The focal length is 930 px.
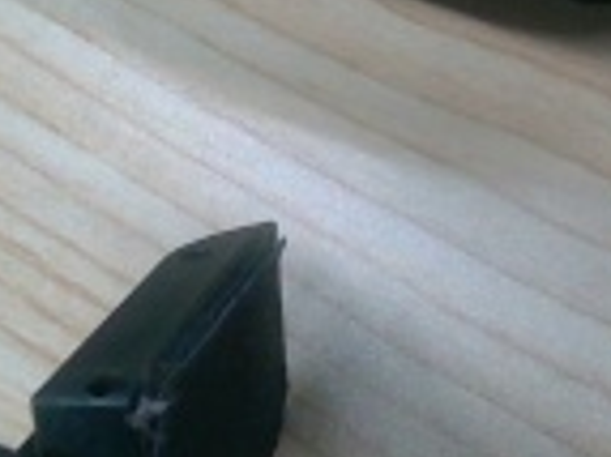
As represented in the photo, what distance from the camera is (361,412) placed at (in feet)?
0.395

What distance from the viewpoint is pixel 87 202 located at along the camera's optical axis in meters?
0.143

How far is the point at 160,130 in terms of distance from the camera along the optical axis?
0.486 ft

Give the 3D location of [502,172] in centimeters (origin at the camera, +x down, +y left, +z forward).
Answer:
(-0.8, -2.9, 13.4)

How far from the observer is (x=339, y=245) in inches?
5.22

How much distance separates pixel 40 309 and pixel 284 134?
0.042 meters

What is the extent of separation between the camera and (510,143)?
136 mm

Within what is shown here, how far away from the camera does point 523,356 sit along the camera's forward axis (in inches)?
4.71

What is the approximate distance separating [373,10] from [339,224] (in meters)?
0.040

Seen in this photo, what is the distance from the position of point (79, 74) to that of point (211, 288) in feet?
0.267

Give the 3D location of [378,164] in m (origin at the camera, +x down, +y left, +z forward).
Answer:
(-0.009, -0.011, 0.138)

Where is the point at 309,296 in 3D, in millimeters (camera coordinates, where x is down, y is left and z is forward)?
(9, -1, 130)

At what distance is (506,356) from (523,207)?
0.023 m

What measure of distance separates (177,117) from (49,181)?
0.068 feet

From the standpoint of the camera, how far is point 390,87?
14.5 centimetres

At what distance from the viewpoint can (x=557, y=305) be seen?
122 millimetres

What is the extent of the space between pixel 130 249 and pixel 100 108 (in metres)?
0.026

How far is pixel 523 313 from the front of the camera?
123mm
